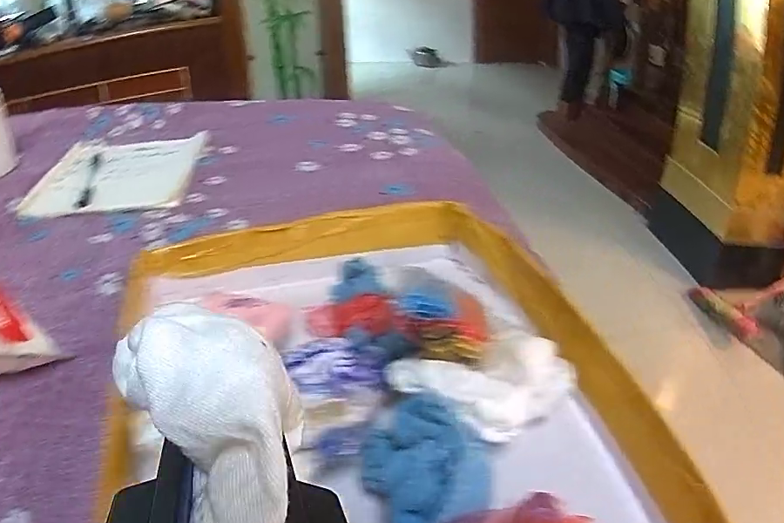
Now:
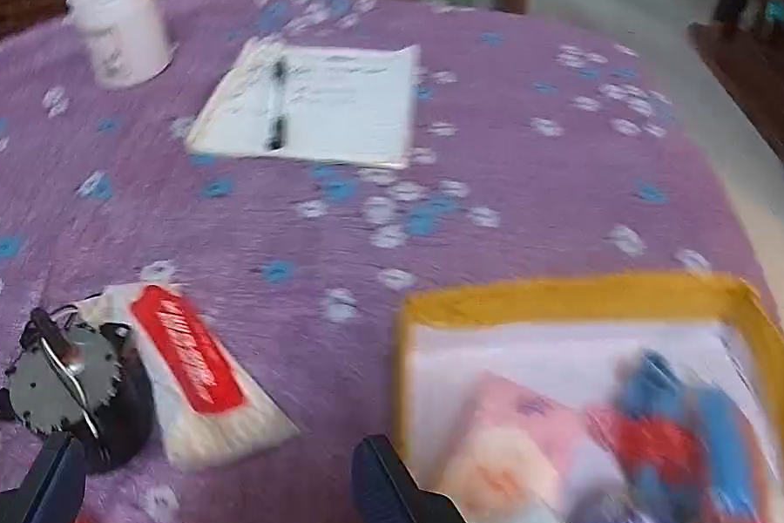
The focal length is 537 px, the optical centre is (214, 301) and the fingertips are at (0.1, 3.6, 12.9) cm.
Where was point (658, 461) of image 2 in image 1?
[362, 321]
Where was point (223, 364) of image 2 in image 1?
[17, 316]
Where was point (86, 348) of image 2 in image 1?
out of view
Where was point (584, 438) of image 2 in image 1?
[302, 323]
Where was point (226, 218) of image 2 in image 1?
[40, 251]
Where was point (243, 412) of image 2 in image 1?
[27, 342]
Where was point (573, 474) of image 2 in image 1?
[290, 344]
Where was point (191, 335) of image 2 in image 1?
out of view
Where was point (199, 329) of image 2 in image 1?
[2, 298]
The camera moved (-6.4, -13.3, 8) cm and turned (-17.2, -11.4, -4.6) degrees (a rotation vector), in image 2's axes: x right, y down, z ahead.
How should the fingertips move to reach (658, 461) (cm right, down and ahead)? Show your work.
Same point in image 1: (362, 321)
Lens distortion: too large to triangulate
Estimated depth ≈ 16.9 cm
Right of the camera ≈ 19.7 cm
Down from the camera ≈ 7.1 cm
Offset = (right, down, depth) - fingertips = (19.7, 7.1, 16.9) - (0.1, 3.6, 12.9) = (19.6, 3.5, 4.0) cm
Would the fingertips close on that exact spot? no
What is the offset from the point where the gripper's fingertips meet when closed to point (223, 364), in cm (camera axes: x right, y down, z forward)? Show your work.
Same point in image 1: (17, 316)
Lens distortion: small
Without the rotation = (17, 316) rotated by (17.2, 11.4, 4.6) degrees = (133, 142)
Shift in y = 142 - 364 = -222 px
Pixels from centre = 142 - 301 = -159 px
Depth = (focal length * move down - pixels from centre * move ahead) / shift = (537 * (-13.3) - (-159) * 8) / (-222) = (-7142.1 - (-1272)) / (-222) = -5870.1 / (-222) = 26.4 cm
Right of the camera = (x - centre x) * depth / focal length = (223 - 214) * 26.4 / 537 = 0.4 cm
Down from the camera = (y - centre y) * depth / focal length = (364 - 301) * 26.4 / 537 = 3.1 cm
Offset = (right, down, depth) - fingertips = (0.4, 3.1, 26.4) - (0.1, 3.6, 12.9) = (0.3, -0.5, 13.5) cm
Would the fingertips close on that exact spot? no
